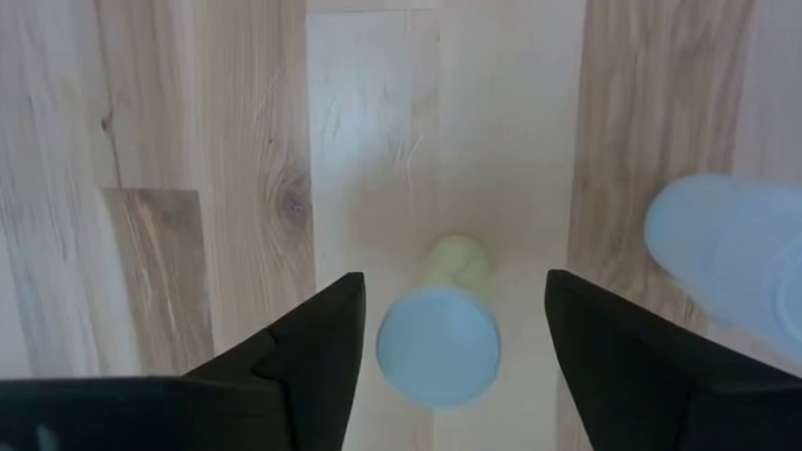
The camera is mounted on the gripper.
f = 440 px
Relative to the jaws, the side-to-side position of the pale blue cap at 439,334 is 5 mm left.
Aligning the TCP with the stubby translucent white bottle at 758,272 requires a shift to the right.
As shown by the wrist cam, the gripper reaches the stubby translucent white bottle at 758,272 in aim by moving up.
